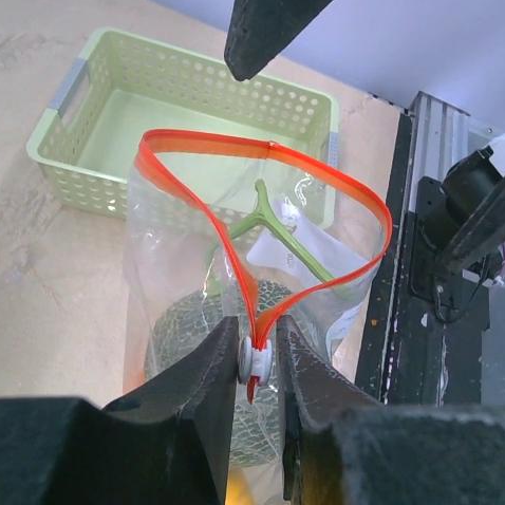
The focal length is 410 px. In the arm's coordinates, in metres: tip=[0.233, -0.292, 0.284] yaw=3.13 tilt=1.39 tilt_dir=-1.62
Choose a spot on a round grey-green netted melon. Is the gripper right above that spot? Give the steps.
Round grey-green netted melon: pixel (193, 315)
Where the gripper would land: (257, 324)
Gap right in the picture ≈ -0.022 m
Gap up in the picture ≈ 0.016 m
Picture right, in the arm's axes = (cos(yaw), sin(yaw)) = (cos(3.13), sin(3.13)) = (-1.000, 0.012)
Picture up, in the arm's axes = (-sin(yaw), cos(yaw)) = (-0.012, -1.000)
Move = gap right × picture right + gap up × picture up = -0.022 × (-1.000, 0.012) + 0.016 × (-0.012, -1.000) = (0.022, -0.016) m
Target = tip + move = (0.233, -0.292) + (0.022, -0.016) = (0.255, -0.308) m
Distance to move = √(0.022² + (-0.016)²) = 0.027 m
Lined up (within 0.02 m)? 0.027 ≥ 0.02, so no
